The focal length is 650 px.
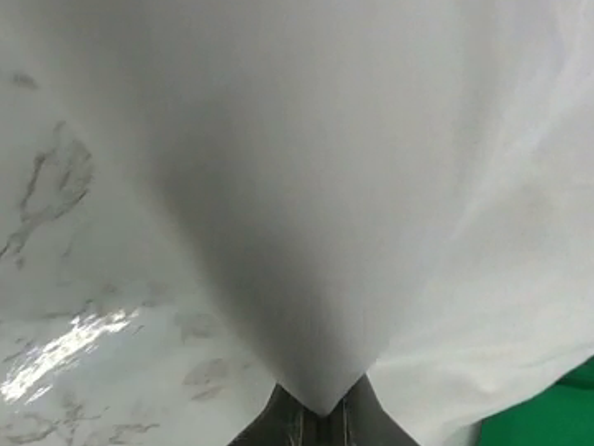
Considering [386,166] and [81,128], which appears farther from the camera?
[386,166]

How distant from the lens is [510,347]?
0.220 meters

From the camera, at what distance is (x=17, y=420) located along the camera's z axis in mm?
140

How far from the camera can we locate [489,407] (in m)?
0.224

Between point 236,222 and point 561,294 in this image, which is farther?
point 561,294

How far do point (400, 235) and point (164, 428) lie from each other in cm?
8.1

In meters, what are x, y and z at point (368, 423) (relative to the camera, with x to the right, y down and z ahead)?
(0.011, 0.031, 0.098)

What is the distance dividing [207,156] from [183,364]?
0.172 ft

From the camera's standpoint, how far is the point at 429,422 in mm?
218

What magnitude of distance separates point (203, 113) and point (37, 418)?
76 millimetres

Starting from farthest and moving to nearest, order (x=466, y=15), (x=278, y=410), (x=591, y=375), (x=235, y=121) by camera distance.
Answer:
(x=591, y=375) → (x=466, y=15) → (x=235, y=121) → (x=278, y=410)

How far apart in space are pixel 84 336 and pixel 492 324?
0.440 ft

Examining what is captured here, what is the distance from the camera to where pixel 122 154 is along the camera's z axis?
0.132 metres

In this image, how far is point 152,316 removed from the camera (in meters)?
0.148

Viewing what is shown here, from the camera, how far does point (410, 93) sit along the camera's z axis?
16.2cm

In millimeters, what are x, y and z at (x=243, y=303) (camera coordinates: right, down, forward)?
(-13, 20, 158)

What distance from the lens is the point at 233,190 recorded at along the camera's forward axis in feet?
0.484

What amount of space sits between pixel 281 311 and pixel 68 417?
0.181 ft

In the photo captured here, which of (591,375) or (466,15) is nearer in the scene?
(466,15)

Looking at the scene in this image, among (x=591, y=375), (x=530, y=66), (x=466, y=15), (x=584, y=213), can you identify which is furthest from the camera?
(x=591, y=375)

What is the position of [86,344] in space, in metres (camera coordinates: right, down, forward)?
(-0.046, 0.027, 0.142)

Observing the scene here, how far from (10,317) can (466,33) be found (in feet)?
0.408

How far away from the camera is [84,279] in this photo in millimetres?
136
